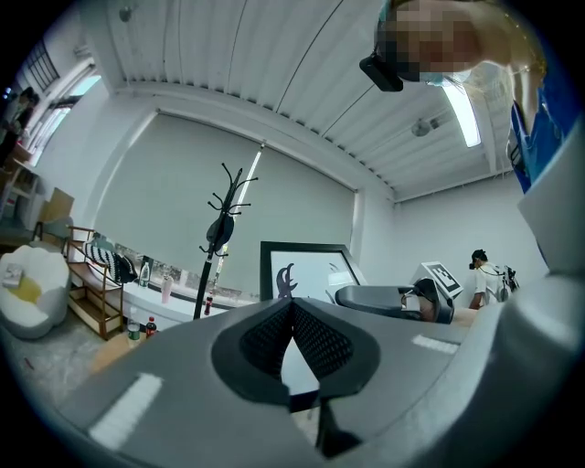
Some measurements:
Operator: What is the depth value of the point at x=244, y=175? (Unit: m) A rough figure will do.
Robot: Around 1.2 m.
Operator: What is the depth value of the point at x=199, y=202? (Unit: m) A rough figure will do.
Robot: Around 1.1 m.
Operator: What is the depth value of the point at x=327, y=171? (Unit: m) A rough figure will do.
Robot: Around 1.6 m.
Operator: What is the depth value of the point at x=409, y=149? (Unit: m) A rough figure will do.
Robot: Around 1.4 m.
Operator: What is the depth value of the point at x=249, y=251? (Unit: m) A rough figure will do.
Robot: Around 1.2 m.
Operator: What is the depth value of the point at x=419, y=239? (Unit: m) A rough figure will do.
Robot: Around 1.8 m.
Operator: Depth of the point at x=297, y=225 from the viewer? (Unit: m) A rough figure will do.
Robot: Somewhere near 1.4 m.
